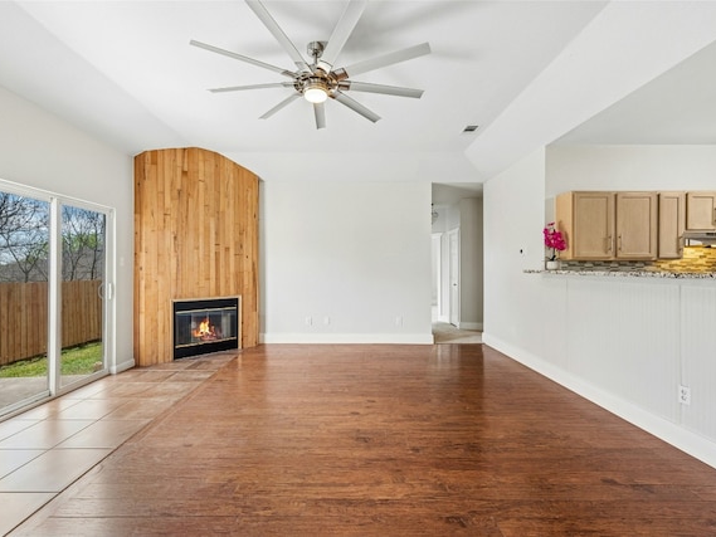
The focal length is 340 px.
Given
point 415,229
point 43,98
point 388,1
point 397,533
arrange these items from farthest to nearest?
point 415,229, point 43,98, point 388,1, point 397,533

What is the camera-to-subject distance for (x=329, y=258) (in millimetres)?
5809

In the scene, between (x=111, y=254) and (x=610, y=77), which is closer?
(x=610, y=77)

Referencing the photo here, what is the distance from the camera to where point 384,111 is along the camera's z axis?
366cm

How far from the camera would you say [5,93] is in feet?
9.43

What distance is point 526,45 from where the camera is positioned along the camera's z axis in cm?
258

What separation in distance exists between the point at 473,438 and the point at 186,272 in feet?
14.0

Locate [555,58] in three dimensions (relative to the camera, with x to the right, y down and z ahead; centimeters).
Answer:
(158, -168, 275)

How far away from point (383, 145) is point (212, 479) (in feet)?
13.4

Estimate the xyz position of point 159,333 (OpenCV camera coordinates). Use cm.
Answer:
(-275, 90, 477)

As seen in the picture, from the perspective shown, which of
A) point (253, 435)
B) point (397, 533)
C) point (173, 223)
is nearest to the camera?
point (397, 533)

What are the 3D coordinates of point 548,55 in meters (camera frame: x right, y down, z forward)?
(1.50, -1.68, 2.71)

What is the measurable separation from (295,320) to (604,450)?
4406mm

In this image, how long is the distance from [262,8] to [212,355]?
4533mm

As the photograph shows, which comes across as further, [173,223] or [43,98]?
[173,223]

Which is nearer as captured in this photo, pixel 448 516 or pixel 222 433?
pixel 448 516

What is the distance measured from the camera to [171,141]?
4.43 metres

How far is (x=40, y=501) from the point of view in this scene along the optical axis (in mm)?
1919

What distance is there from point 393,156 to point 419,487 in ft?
13.9

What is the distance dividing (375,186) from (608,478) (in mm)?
4707

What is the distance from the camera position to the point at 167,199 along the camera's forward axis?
15.9 feet

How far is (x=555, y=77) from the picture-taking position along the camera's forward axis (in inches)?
116

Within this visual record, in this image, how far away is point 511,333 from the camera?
4.93 meters
